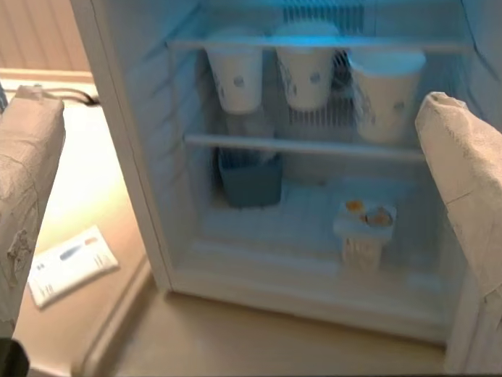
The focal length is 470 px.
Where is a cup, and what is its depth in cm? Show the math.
Position in the image: (386, 70)
Edges: (387, 49), (387, 143)
Span in the image = 143 - 49 = 94 px
True span ≈ 9.7 cm
Distance from the camera = focal length * true span / span in the image = 470 * 9.7 / 94 = 48.5 cm
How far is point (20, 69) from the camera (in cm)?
125.5
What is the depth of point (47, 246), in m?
0.731
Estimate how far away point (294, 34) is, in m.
0.554
